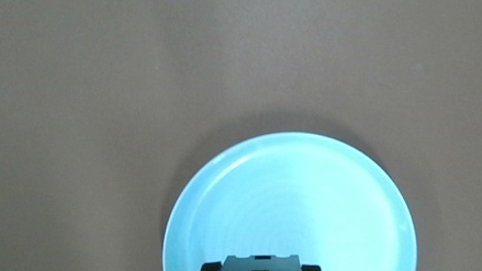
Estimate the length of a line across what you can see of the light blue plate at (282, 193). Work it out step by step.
True size ≈ 17.9 cm
Opposite edges: (173, 208), (415, 244)
Size in the image = √((415 - 173)² + (244 - 208)²) = 245 px
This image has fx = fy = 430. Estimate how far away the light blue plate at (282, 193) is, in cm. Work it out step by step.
Distance = focal length · true size / size in the image = 430 · 17.9 / 245 = 31.4 cm
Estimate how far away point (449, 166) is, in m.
0.332
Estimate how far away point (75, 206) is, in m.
0.312
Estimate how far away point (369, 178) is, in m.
0.316
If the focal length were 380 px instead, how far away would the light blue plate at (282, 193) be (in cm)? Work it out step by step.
Distance = focal length · true size / size in the image = 380 · 17.9 / 245 = 27.8 cm
